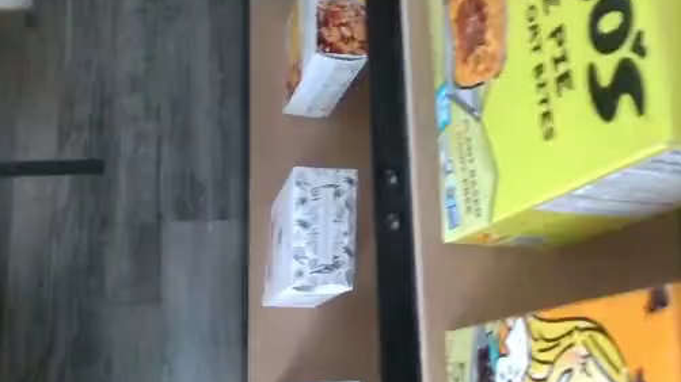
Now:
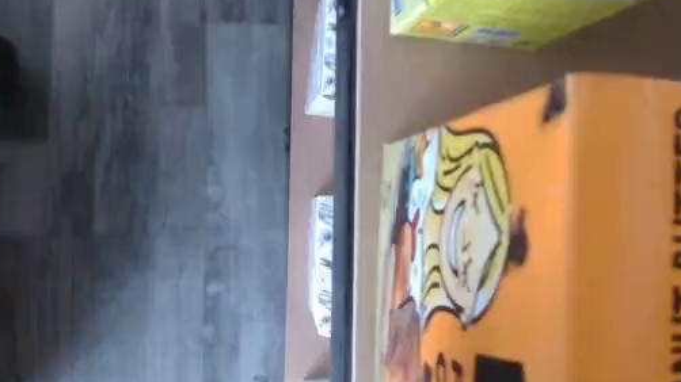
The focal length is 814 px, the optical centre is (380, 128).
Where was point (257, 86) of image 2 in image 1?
[211, 281]
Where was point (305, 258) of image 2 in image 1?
out of view
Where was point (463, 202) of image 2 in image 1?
[569, 370]
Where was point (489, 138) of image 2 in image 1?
[590, 324]
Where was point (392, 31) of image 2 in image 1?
[446, 240]
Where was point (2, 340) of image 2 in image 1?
out of view
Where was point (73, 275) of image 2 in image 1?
out of view
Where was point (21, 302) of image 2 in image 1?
out of view
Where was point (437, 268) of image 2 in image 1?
out of view
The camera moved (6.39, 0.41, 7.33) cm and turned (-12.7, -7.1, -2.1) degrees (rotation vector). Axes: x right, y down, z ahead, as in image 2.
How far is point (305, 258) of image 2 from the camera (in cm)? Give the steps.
In image 1: out of view, so can't triangulate
Depth by eye: about 88.7 cm
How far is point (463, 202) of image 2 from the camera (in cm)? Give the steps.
In image 1: (569, 370)
Lens distortion: small
With the camera's turn undone = (569, 370) rotated by (12.7, 7.1, 2.1) degrees = (663, 196)
Shift in x = 663 - 463 = 200 px
Pixels from centre = 663 - 380 = 283 px
Depth = (focal length * move right - pixels from centre * move ahead) / shift = (814 * 6.39 - 283 * 7.33) / 200 = (5201.46 - 2074.39) / 200 = 3127.07 / 200 = 15.6 cm
